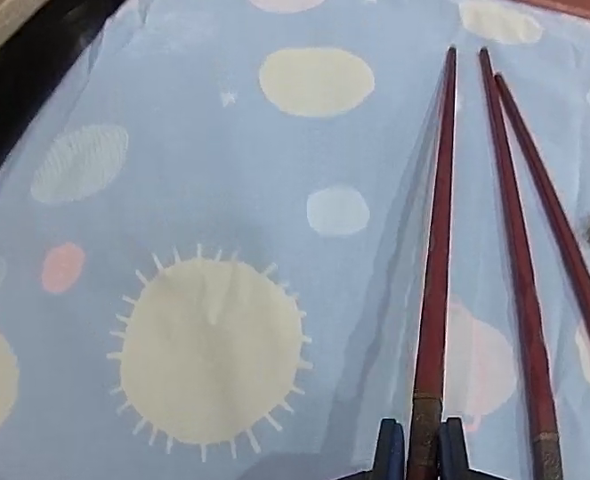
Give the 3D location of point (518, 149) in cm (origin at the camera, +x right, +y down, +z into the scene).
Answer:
(9.4, -4.1, 21.9)

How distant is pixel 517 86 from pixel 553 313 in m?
0.125

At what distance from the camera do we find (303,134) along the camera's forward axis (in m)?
0.226

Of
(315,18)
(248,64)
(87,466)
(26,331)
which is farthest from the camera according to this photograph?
(315,18)

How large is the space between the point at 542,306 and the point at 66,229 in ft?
0.591

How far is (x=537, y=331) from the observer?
0.543 ft

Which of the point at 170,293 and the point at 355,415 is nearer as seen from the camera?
the point at 355,415

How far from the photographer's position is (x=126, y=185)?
21.4 centimetres

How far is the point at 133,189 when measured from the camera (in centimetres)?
21.2

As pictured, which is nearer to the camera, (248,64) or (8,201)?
(8,201)

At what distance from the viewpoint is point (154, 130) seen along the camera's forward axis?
0.760 feet

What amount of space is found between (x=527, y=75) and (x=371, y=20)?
87mm

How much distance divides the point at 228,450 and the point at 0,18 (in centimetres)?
23.7

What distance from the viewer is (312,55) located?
0.258 meters

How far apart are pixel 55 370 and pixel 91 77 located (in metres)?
0.156

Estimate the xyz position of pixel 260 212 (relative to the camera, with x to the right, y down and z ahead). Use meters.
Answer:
(-0.013, -0.010, 0.202)

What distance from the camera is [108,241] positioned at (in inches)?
7.76

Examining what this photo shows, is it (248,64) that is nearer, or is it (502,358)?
(502,358)

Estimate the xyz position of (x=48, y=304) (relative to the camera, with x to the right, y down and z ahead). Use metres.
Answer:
(-0.090, 0.021, 0.183)

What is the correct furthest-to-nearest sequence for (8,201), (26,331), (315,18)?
1. (315,18)
2. (8,201)
3. (26,331)

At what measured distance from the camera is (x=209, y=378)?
0.537 feet

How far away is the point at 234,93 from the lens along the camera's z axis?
0.797ft

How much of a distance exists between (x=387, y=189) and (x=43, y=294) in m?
0.135
